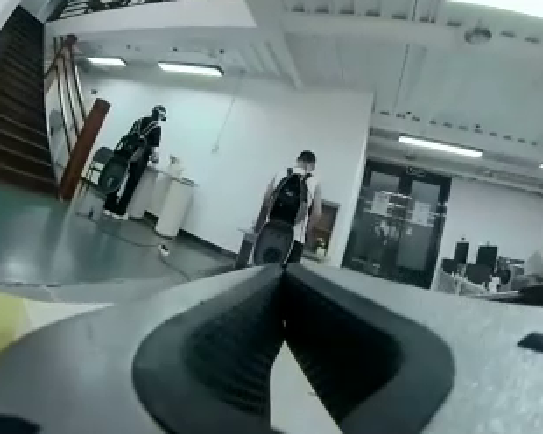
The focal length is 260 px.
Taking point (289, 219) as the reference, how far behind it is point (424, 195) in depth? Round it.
2.8 meters
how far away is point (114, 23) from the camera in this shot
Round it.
2.9 meters
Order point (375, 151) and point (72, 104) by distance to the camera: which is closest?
point (72, 104)
